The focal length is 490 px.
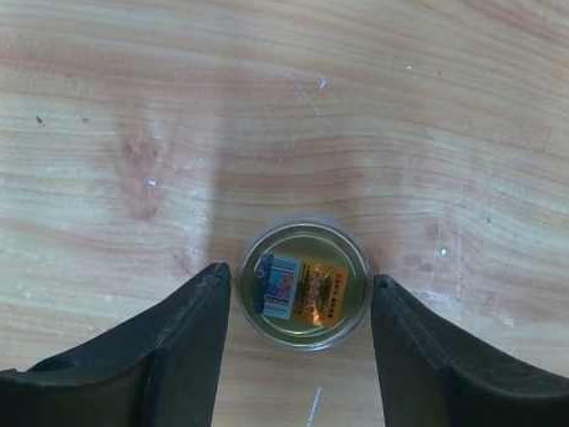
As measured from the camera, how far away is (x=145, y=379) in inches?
2.91

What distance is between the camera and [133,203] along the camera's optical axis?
0.499ft

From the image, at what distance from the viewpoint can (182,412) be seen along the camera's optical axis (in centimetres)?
9.6

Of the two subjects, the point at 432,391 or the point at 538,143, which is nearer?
the point at 432,391

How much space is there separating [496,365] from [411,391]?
0.059 feet

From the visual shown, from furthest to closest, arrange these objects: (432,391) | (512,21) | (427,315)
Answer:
1. (512,21)
2. (427,315)
3. (432,391)

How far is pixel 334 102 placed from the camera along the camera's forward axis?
0.474ft

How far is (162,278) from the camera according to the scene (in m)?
0.15

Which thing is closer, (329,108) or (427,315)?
(427,315)

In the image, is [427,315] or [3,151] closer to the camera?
[427,315]

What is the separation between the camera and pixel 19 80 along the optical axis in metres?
0.15

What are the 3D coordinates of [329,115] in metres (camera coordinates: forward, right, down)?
(0.145, 0.013, -0.029)

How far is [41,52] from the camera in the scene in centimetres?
14.7

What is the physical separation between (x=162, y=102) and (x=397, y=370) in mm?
101

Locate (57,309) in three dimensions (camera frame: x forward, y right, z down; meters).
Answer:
(0.159, -0.073, 0.031)

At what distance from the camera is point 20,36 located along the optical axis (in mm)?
147

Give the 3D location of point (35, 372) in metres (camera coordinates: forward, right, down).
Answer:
(0.070, -0.036, 0.023)

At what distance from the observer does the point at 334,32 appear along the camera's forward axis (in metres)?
0.14

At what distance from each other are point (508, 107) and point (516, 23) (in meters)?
0.02

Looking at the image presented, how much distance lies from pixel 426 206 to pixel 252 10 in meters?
0.08

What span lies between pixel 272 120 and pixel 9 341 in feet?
0.37

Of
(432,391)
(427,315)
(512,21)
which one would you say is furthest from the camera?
(512,21)

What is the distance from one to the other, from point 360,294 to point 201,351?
0.171ft
